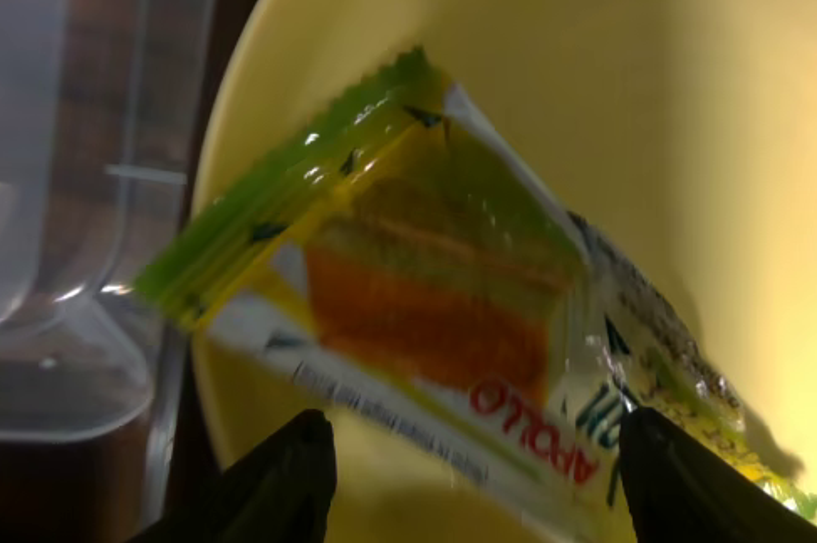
How far is the plate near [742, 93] displaced sideways from the gripper fingers? Round it.
2 inches right
Advance the TCP 1 inch along its approach direction: would it remain short of the plate? (yes/no)
Yes
For the next grasp on the wrapper, shift left or shift right?
Left
